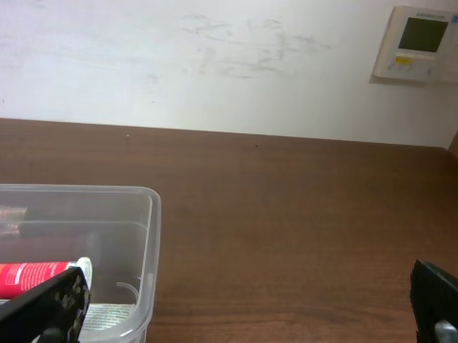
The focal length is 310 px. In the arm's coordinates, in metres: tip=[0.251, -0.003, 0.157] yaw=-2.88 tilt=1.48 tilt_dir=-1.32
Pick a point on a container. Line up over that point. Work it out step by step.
Container: pixel (2, 223)
Spot straight below the gripper: below the image
Offset right in the image ≈ -0.191 m
Offset up in the image ≈ 0.140 m
Image right, in the arm's axes = (cos(yaw), sin(yaw)) = (cos(-2.88), sin(-2.88)) = (-0.966, -0.259)
Image up, in the arm's axes = (-sin(yaw), cos(yaw)) = (0.259, -0.966)
Move = offset right × image right + offset up × image up = -0.191 × (-0.966, -0.259) + 0.140 × (0.259, -0.966) = (0.221, -0.086) m
Goal = tip + move = (0.251, -0.003) + (0.221, -0.086) = (0.472, -0.089) m
Distance to move = √(0.221² + (-0.086)²) = 0.237 m
Lined up already (within 0.02 m)? 0.237 ≥ 0.02, so no
